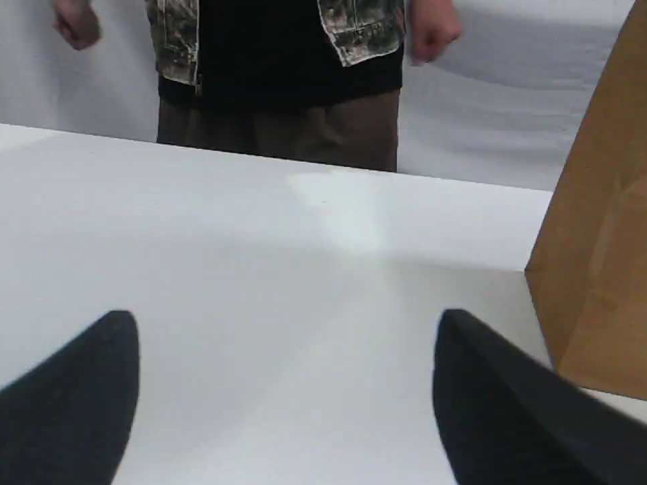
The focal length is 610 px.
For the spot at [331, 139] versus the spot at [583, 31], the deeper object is the spot at [583, 31].
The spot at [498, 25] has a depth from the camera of 103.9 centimetres.
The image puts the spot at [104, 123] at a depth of 121.5 centimetres.
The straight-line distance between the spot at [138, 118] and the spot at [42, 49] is 22.6 centimetres.
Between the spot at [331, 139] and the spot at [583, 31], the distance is 53.2 centimetres.
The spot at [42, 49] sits 115.6 centimetres from the camera.
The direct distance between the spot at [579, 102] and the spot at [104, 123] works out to 90.4 centimetres.
